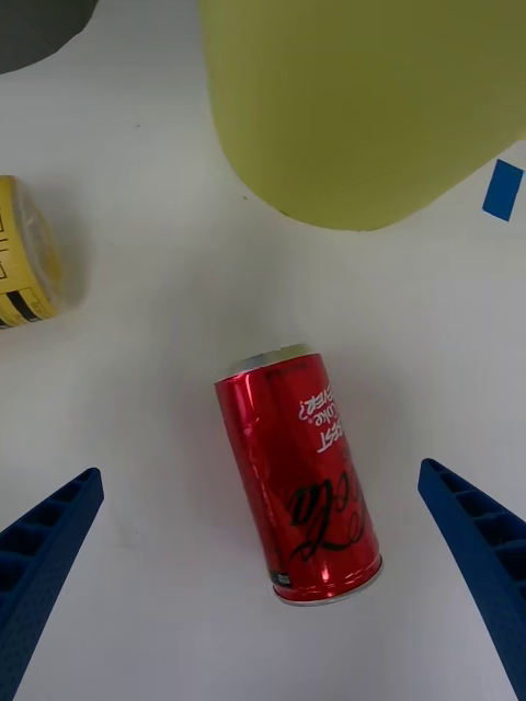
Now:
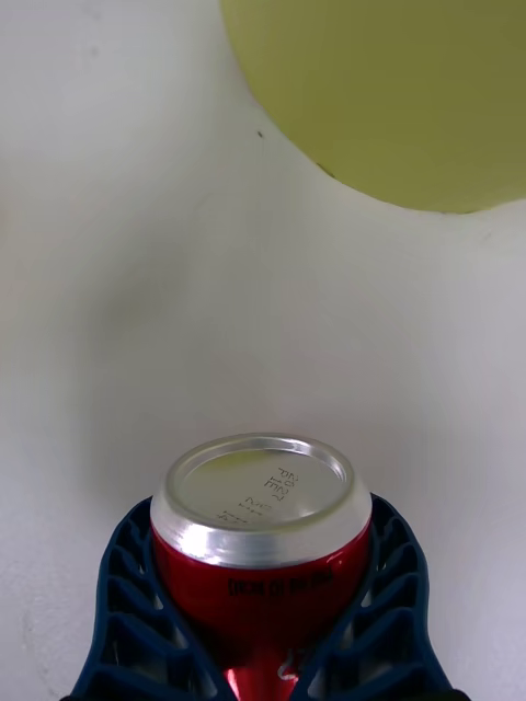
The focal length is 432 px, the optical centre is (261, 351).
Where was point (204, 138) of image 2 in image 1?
[210, 201]
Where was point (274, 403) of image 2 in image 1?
[263, 352]
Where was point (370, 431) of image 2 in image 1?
[328, 368]
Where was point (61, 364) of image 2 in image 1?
[132, 333]
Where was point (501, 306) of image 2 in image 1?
[406, 285]
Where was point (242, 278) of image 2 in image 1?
[238, 277]
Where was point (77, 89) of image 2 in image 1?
[138, 181]
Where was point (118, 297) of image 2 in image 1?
[165, 292]
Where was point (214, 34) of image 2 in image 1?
[212, 146]
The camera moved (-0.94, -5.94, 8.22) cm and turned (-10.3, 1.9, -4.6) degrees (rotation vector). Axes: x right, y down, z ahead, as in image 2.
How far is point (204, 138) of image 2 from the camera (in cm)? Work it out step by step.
Same point in image 1: (210, 201)
Lens distortion: small
With the camera's turn undone = (210, 201) rotated by (10.3, -1.9, 4.6) degrees = (207, 102)
Disparity in y = 102 - 138 = -36 px
Pixels from centre = 102 - 351 = -249 px
Depth = (focal length · move down - pixels from centre · move ahead) / disparity = (432 · (-5.94) - (-249) · 8.22) / (-36) = (-2566.08 - (-2046.78)) / (-36) = -519.3 / (-36) = 14.4 cm
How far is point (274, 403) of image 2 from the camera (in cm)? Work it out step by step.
Same point in image 1: (263, 352)
Lens distortion: small
With the camera's turn undone = (263, 352) rotated by (10.3, -1.9, 4.6) degrees = (252, 273)
Disparity in y = 273 - 403 = -130 px
Pixels from centre = 273 - 351 = -78 px
Depth = (focal length · move down - pixels from centre · move ahead) / disparity = (432 · (-5.94) - (-78) · 8.22) / (-130) = (-2566.08 - (-641.16)) / (-130) = -1924.92 / (-130) = 14.8 cm
